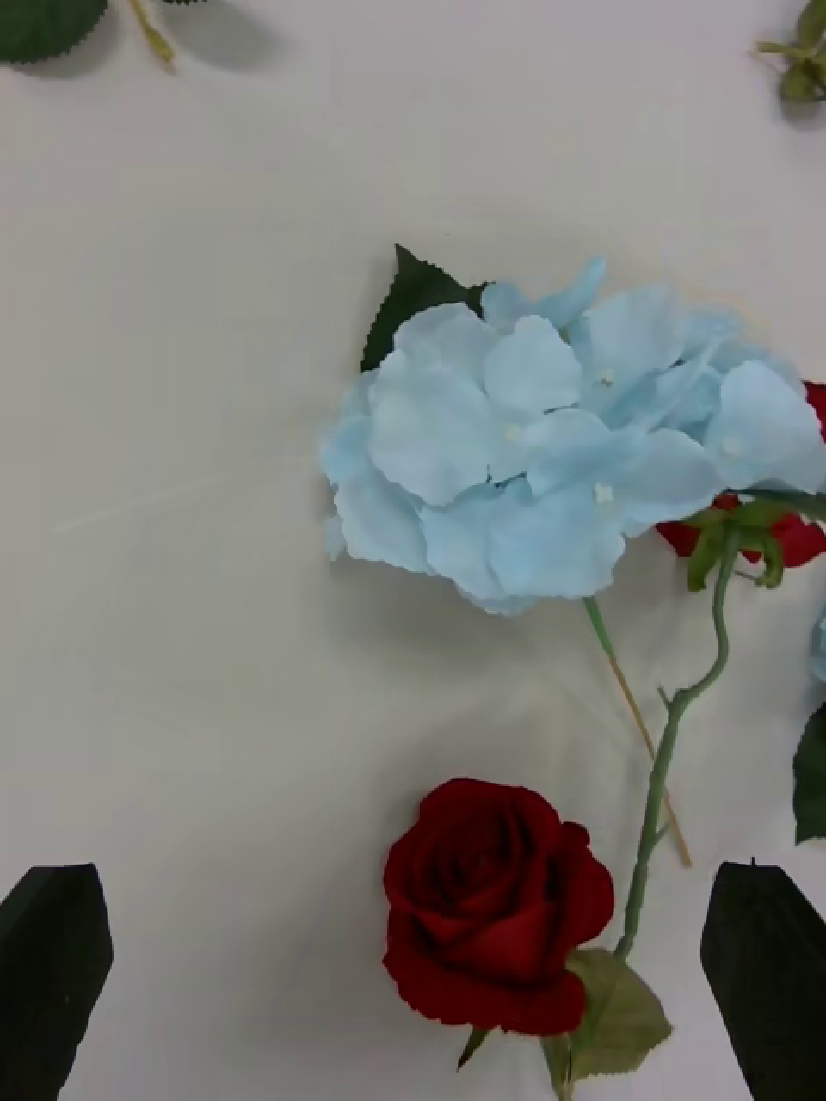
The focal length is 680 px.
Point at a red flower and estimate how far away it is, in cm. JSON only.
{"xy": [491, 904], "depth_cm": 22.7}
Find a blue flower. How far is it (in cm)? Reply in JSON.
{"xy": [551, 449], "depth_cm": 17.7}
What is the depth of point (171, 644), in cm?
23.8
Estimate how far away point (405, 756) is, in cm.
27.3
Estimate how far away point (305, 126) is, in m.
0.251
